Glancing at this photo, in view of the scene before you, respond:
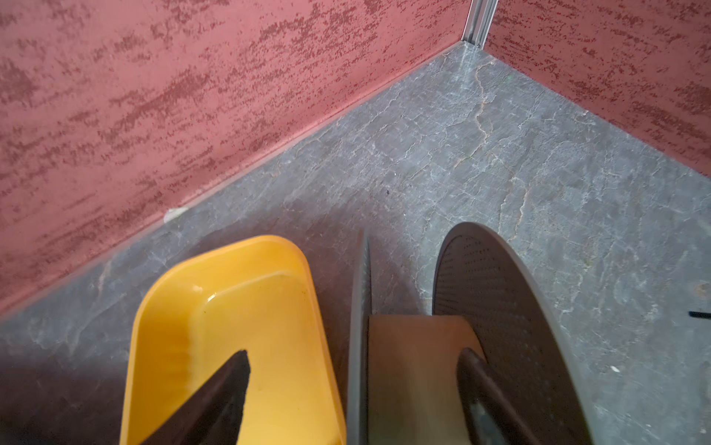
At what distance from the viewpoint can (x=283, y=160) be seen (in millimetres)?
384

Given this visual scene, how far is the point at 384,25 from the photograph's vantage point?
383 mm

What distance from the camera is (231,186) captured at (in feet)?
1.217

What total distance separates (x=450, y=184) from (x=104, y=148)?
1.355 ft

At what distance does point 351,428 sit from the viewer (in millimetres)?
70

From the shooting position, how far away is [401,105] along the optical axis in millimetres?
415

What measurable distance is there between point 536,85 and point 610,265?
28.2cm

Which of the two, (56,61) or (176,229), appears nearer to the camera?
(56,61)

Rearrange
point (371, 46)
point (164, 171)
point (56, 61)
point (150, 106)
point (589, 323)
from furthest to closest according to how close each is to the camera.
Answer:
point (371, 46), point (164, 171), point (150, 106), point (589, 323), point (56, 61)

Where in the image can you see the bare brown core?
[416,347]

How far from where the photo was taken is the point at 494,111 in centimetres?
39.0

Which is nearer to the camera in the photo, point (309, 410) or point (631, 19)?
point (309, 410)

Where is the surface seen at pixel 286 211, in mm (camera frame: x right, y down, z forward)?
(-90, -12, 343)

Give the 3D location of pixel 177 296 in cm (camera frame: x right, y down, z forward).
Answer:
(-18.6, 7.5, 26.6)

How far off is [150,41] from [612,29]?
23.09 inches

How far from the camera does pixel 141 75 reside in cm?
25.4

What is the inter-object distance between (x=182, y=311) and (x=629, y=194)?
0.545 meters

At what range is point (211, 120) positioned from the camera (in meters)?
0.325
